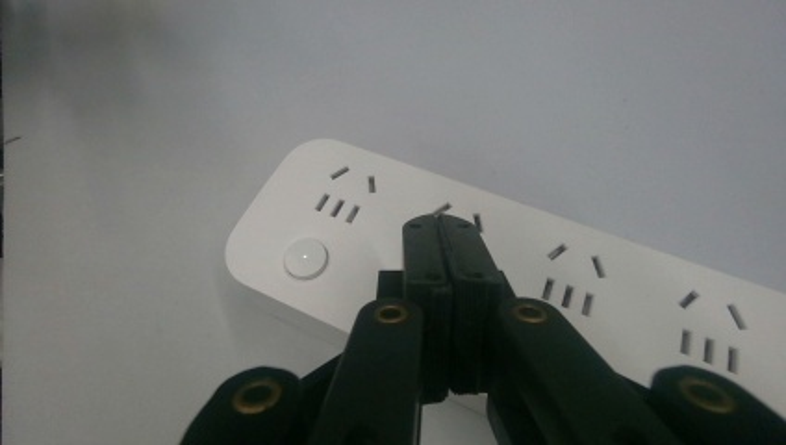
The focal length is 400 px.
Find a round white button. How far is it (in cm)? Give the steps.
Location: (306, 253)
Opposite edges: (284, 259), (327, 259)
Span in pixels = 327 - 284 = 43 px
True span ≈ 1.5 cm
Distance = focal length * true span / span in pixels = 400 * 1.5 / 43 = 14.0 cm
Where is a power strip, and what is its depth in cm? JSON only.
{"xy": [664, 314], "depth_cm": 12.6}
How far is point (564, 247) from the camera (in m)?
0.139
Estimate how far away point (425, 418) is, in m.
0.142
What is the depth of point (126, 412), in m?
0.147
